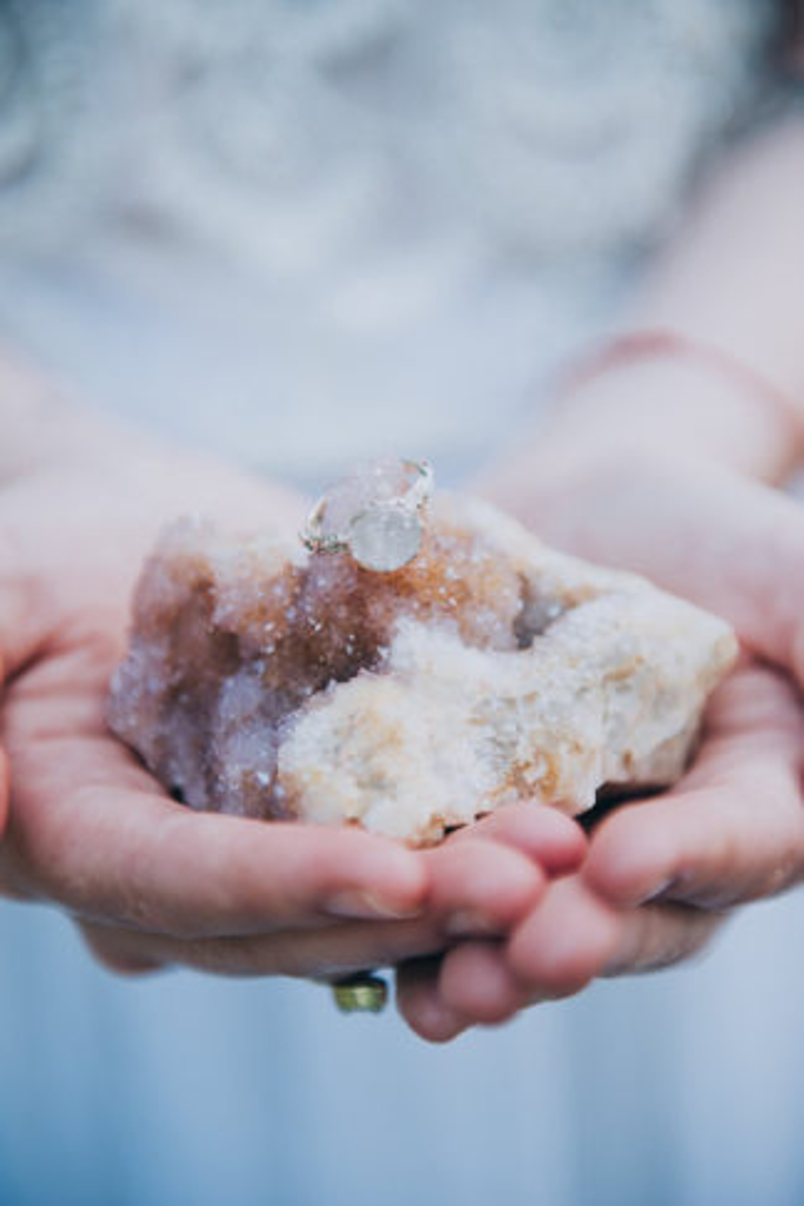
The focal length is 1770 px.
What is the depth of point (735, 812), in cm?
25.0
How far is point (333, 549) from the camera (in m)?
0.285
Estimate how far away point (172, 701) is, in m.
0.300
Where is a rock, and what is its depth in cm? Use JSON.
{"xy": [408, 678], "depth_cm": 27.6}
